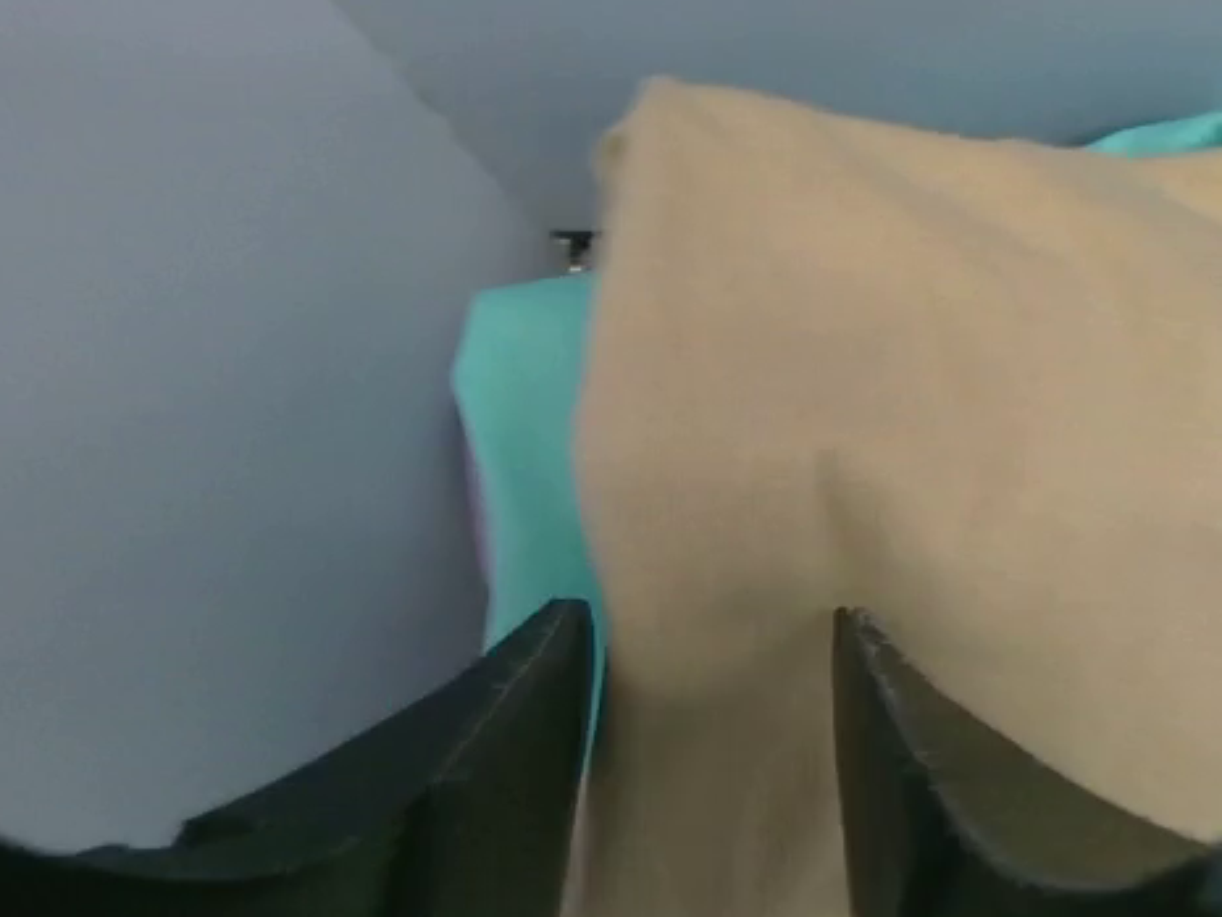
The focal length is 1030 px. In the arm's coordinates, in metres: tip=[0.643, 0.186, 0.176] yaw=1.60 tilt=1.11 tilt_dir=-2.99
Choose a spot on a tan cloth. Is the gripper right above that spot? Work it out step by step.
Tan cloth: pixel (1189, 453)
Going straight down, the gripper lands at: (729, 631)
Gap right in the image ≈ 0.077 m
Gap up in the image ≈ 0.034 m
Image right, in the arm's axes = (cos(yaw), sin(yaw)) = (cos(1.60), sin(1.60)) = (-0.029, 1.000)
Image up, in the arm's axes = (-sin(yaw), cos(yaw)) = (-1.000, -0.029)
Move = gap right · image right + gap up · image up = 0.077 · (-0.029, 1.000) + 0.034 · (-1.000, -0.029) = (-0.036, 0.076) m
Goal = tip + move = (0.643, 0.186) + (-0.036, 0.076) = (0.607, 0.262) m
Distance to move = √((-0.036)² + 0.076²) = 0.084 m
Lined up (within 0.02 m)? 0.084 ≥ 0.02, so no
